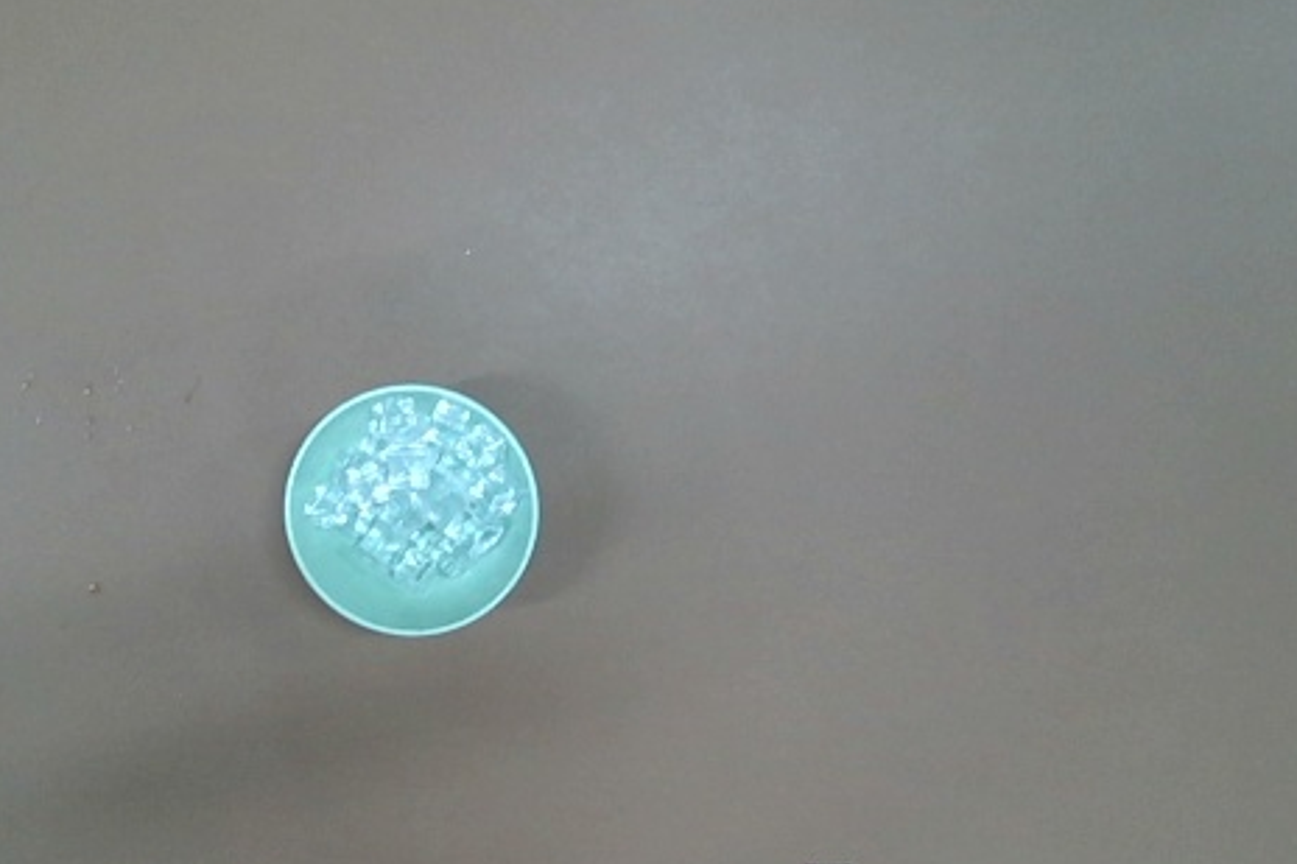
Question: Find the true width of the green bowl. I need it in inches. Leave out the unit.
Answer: 5.3

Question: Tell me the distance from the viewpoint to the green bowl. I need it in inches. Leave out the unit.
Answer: 23.4

